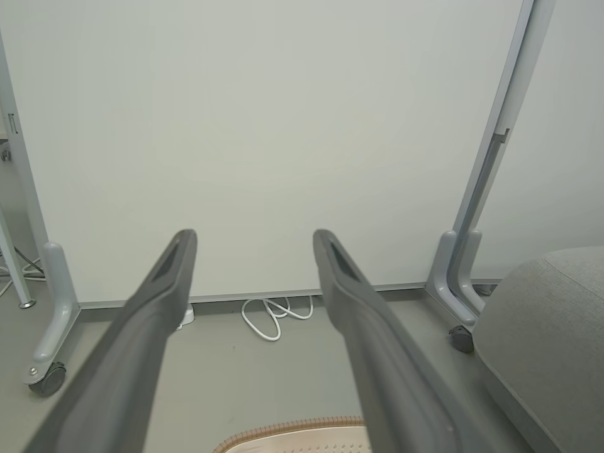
Say whether the spot at pixel (x=42, y=372) sits closer to the lens than the spot at pixel (x=18, y=26) does. Reply YES or NO.
Answer:
NO
Say whether the spot at pixel (x=588, y=189) sits closer to the lens than the spot at pixel (x=70, y=31) does. Reply YES or NO.
Answer:
NO
Say whether the spot at pixel (x=258, y=132) sits closer to the lens than the spot at pixel (x=496, y=225) does. Reply YES or NO.
Answer:
YES
What's the range from the camera to the spot at pixel (x=510, y=252)? Roughly is fine.
Answer:
Depth: 931 mm.
Checking: how far is the spot at pixel (x=588, y=189) from the spot at pixel (x=18, y=26)? Roughly is fine.
Answer:
1341 mm
Please estimate how far the spot at pixel (x=258, y=132) lies from the spot at pixel (x=510, y=252). Roughly is fine.
Answer:
roughly 796 mm
